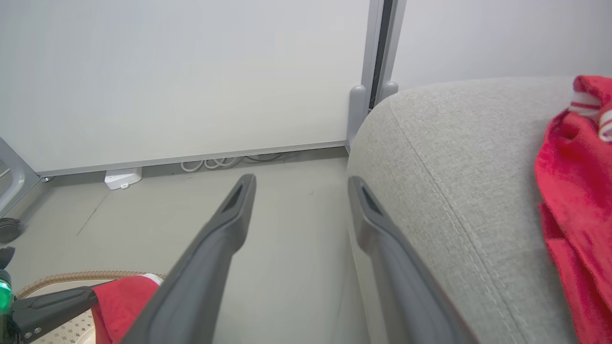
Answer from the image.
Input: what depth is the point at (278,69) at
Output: It's about 519 mm away.
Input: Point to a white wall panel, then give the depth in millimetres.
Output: (181,76), 506 mm
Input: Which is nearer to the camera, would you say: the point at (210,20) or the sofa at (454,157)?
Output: The sofa at (454,157) is closer.
